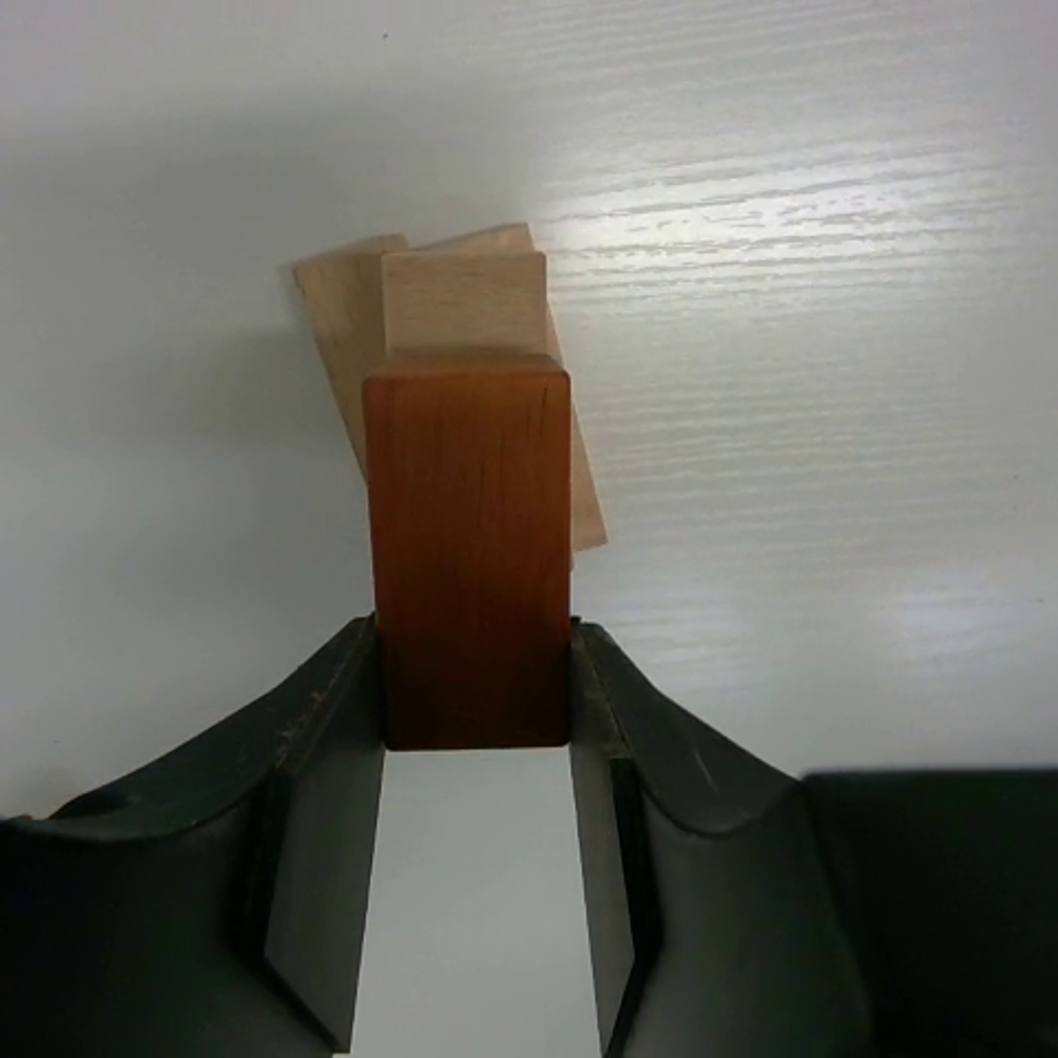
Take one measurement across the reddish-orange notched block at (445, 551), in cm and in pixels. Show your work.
Actual size ≈ 3.0 cm
Edge pixels: (373, 551), (569, 551)
Apparent size = 569 − 373 = 196 px
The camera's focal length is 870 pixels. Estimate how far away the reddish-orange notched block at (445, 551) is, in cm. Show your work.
Depth = focal length × actual size / apparent size = 870 × 3.0 / 196 = 13.3 cm
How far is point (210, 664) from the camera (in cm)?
22.8
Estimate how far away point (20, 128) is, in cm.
18.6
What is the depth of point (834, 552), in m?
0.22
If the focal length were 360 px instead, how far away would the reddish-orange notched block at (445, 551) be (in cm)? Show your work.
Depth = focal length × actual size / apparent size = 360 × 3.0 / 196 = 5.5 cm
